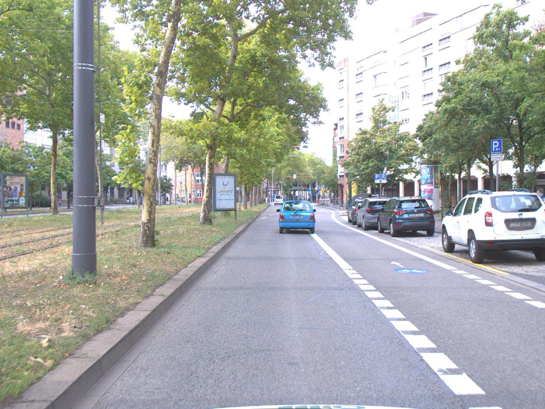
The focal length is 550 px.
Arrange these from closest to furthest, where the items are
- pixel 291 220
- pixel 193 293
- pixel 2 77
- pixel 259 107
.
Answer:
pixel 193 293
pixel 291 220
pixel 2 77
pixel 259 107

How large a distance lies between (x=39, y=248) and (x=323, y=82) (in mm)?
22753

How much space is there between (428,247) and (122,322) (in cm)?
1258

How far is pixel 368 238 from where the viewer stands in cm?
2147

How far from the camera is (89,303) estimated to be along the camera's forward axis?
21.9ft

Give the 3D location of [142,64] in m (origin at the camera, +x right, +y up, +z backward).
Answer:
(-3.14, 3.24, -13.45)

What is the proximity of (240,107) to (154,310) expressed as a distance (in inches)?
1234

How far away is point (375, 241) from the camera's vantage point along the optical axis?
19.7 meters

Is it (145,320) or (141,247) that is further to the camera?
(141,247)

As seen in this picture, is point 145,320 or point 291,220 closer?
point 145,320

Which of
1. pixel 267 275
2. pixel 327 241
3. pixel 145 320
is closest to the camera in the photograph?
pixel 145 320

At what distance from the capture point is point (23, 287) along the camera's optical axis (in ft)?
27.1

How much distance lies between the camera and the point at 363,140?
4774cm

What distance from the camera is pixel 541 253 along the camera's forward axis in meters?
13.0

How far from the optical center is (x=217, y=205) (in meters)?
30.0

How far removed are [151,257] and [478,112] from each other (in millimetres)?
14938

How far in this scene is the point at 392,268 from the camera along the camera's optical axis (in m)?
12.1

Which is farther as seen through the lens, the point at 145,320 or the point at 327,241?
the point at 327,241

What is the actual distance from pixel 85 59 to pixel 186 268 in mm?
4006

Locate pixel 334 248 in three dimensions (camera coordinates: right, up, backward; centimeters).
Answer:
(190, -128, -1681)

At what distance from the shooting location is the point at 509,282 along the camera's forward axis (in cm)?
999

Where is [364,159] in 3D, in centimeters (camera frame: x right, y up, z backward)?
(810, 380, -4820)

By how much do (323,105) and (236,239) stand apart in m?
16.4
